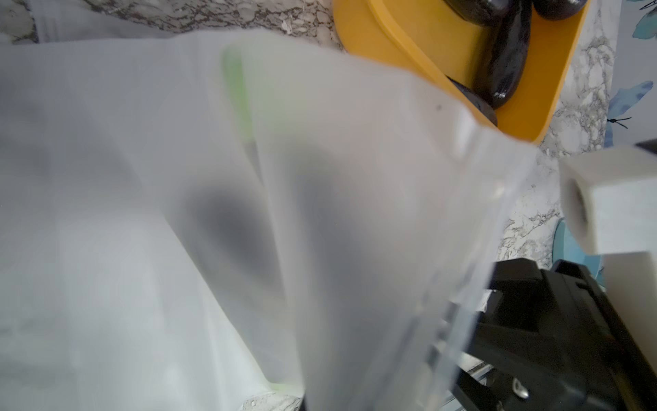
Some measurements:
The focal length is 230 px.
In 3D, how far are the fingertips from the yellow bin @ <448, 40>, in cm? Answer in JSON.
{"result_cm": 31.0}
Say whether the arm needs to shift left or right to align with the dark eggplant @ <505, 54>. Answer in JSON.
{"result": "right"}
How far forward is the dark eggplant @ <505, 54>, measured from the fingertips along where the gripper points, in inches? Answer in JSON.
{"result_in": 9.1}
